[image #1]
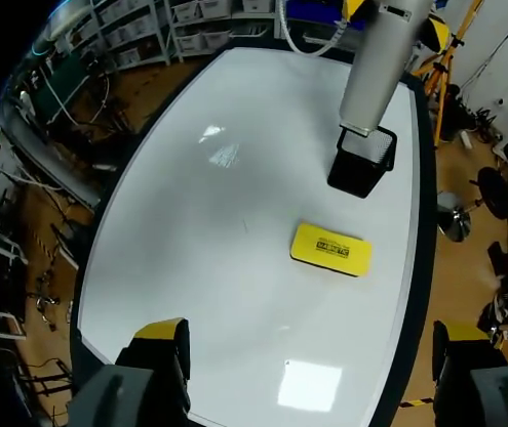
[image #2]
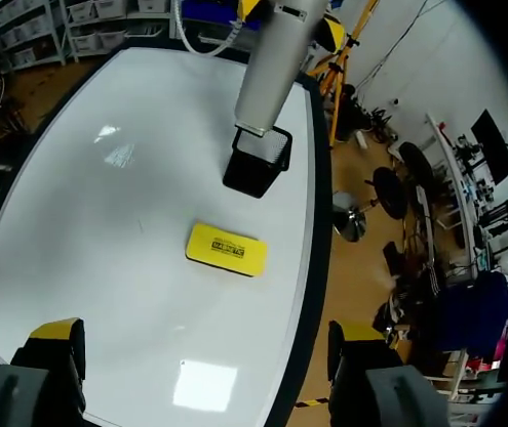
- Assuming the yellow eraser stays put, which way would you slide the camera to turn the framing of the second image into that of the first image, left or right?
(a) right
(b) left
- b
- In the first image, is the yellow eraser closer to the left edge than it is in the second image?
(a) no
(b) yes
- a
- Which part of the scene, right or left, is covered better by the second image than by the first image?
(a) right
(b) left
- a
